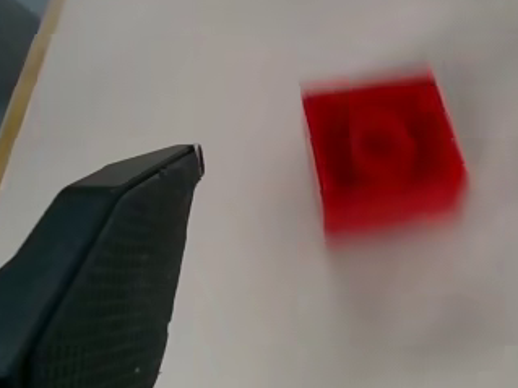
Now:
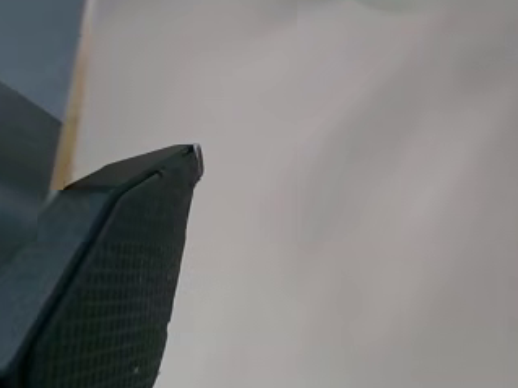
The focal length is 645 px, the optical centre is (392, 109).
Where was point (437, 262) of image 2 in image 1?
[447, 319]
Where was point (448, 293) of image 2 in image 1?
[455, 363]
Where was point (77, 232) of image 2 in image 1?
on the gripper
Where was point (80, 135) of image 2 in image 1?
[43, 87]
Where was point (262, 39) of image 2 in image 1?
out of view
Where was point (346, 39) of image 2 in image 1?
[381, 12]
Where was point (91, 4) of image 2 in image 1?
out of view
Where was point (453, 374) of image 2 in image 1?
out of view
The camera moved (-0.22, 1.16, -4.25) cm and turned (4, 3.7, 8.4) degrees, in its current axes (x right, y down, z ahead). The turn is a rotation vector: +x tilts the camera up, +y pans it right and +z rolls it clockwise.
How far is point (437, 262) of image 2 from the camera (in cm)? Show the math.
In image 1: (447, 319)
Lens distortion: small
With the camera's turn undone = (447, 319) rotated by (-4, -3.7, -8.4) degrees = (440, 361)
Disparity in y = 361 − 262 = 99 px
Pixels from centre = 361 − 109 = 252 px
Depth = (focal length × move down − pixels from centre × move ahead) ÷ disparity = (645 × 1.16 − 252 × (-4.25)) ÷ 99 = (748.2 − (-1071)) ÷ 99 = 1819.2 ÷ 99 = 18.4 cm
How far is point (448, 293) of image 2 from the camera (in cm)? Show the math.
In image 1: (455, 363)
Lens distortion: small
With the camera's turn undone = (455, 363) rotated by (-4, -3.7, -8.4) degrees = (455, 405)
Disparity in y = 405 − 293 = 112 px
Pixels from centre = 405 − 109 = 296 px
Depth = (focal length × move down − pixels from centre × move ahead) ÷ disparity = (645 × 1.16 − 296 × (-4.25)) ÷ 112 = (748.2 − (-1258)) ÷ 112 = 2006.2 ÷ 112 = 17.9 cm
